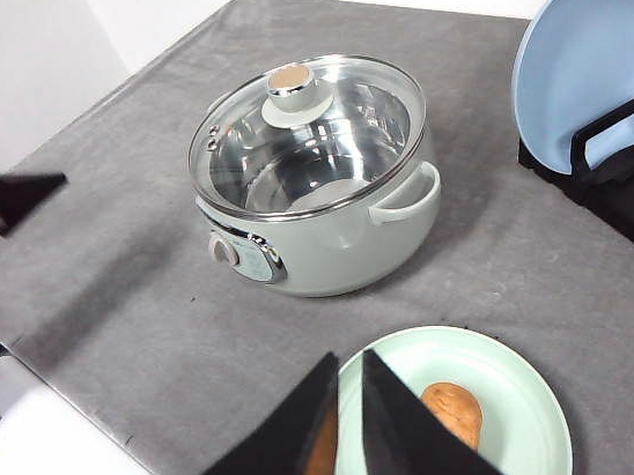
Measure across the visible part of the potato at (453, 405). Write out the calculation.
Real span: about 5.1 cm
Edges: (431, 383), (480, 432)
Span in the image = sqrt((480 - 431)^2 + (432 - 383)^2) = 69 px
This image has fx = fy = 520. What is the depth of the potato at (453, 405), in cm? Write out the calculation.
Depth = focal length * real span / span in the image = 520 * 5.1 / 69 = 38.4 cm
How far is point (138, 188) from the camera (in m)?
0.738
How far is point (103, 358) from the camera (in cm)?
56.0
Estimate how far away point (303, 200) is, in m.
0.605
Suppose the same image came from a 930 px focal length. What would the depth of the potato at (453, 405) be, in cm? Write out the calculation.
Depth = focal length * real span / span in the image = 930 * 5.1 / 69 = 68.7 cm
